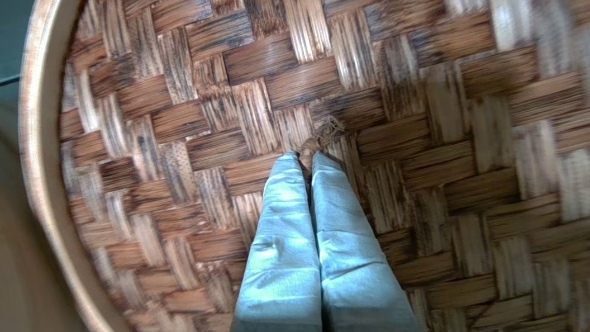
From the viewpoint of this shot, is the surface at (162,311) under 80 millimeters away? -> No.
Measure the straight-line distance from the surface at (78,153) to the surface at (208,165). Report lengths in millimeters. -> Approx. 63 millimeters.
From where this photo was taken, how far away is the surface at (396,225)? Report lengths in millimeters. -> Approx. 152 millimeters.
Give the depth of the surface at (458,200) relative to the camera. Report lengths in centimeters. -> Approx. 15 centimeters.
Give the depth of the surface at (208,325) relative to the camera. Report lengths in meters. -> Approx. 0.17 meters.
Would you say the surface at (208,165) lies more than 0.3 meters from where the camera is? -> No.
